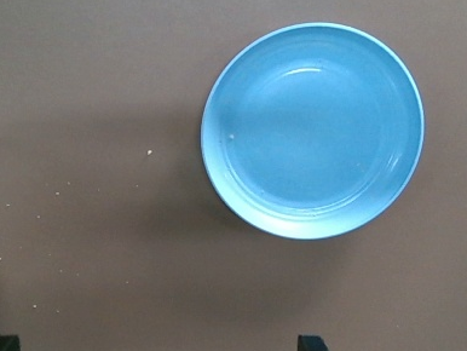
1. Is the blue plate's width under 11 centimetres? Write 1 for yes and 0 for no.
0
